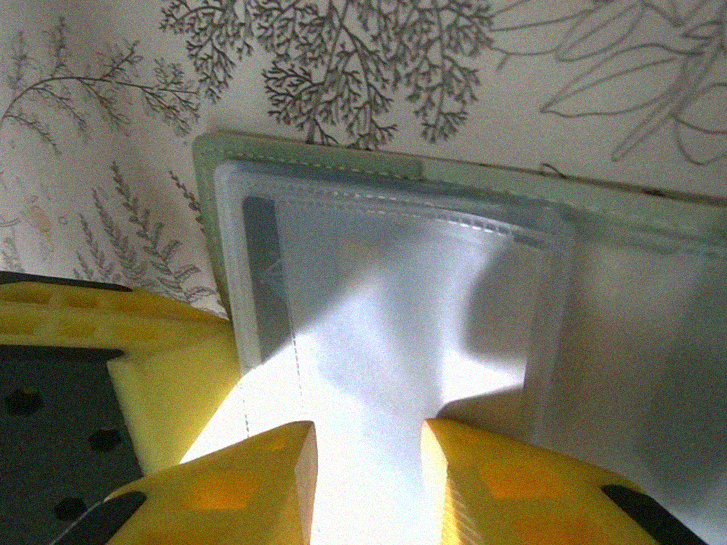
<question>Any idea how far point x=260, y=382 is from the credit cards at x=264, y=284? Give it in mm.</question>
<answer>31 mm</answer>
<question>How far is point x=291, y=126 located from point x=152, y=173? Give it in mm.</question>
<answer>56 mm</answer>
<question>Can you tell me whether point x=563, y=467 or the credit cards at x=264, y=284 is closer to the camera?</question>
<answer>point x=563, y=467</answer>
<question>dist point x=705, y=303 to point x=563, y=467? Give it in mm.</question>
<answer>32 mm</answer>
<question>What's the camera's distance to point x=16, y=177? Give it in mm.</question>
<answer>179 mm</answer>
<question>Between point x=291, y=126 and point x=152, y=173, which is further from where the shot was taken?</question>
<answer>point x=152, y=173</answer>
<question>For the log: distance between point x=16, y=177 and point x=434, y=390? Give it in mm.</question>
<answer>190 mm</answer>
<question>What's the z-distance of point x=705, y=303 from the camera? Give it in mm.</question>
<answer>63 mm</answer>
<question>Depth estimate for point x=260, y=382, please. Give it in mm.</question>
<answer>123 mm</answer>
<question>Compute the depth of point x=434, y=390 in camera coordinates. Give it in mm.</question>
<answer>92 mm</answer>
